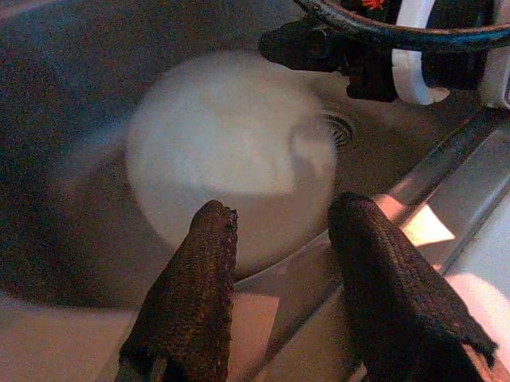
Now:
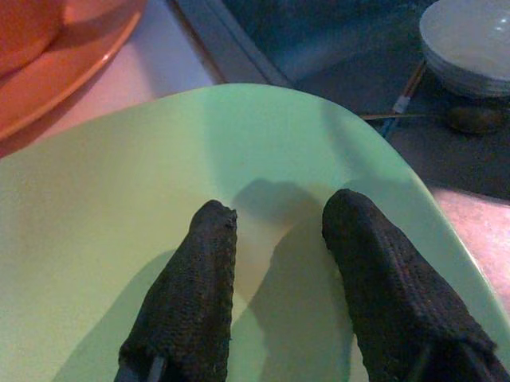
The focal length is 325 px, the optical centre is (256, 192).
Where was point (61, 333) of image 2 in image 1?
out of view
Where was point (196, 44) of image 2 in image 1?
out of view
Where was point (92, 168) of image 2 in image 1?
out of view
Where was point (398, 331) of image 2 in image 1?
on the gripper
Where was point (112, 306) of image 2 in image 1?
out of view
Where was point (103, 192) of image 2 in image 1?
out of view
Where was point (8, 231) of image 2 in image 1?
out of view
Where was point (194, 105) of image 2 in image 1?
out of view
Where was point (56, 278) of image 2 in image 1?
out of view
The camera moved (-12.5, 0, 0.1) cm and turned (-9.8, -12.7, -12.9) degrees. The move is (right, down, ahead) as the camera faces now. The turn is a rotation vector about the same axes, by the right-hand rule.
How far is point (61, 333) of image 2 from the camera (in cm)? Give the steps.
In image 1: out of view, so can't triangulate
Depth by eye ≈ 9.3 cm
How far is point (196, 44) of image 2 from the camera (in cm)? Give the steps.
In image 1: out of view, so can't triangulate
Depth by eye ≈ 19.4 cm
